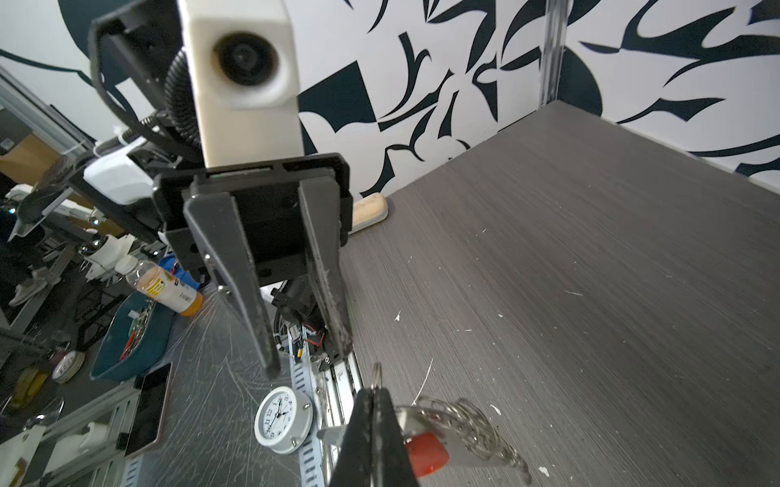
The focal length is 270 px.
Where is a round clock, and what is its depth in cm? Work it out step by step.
Position in the image: (282, 418)
Edges: (258, 408), (308, 431)
Size in pixels = sqrt((308 - 258)**2 + (431 - 408)**2) = 55 px
Physical size ~ 9.4 cm
Distance from the camera = focal length * physical size / size in pixels = 270 * 9.4 / 55 = 46.1 cm
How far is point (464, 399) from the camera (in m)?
0.405
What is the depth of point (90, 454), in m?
0.562
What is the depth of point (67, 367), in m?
2.024
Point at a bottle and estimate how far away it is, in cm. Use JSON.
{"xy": [147, 276], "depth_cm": 64.3}
